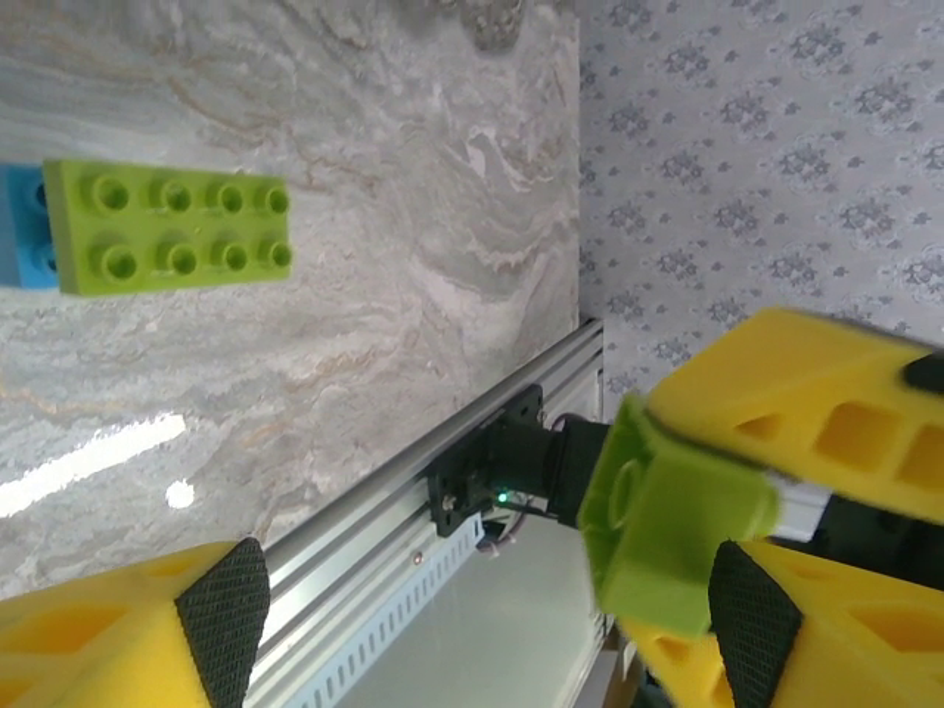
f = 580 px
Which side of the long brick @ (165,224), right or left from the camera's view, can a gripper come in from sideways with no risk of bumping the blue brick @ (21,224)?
right

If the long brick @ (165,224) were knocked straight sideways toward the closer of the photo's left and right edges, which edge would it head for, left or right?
left

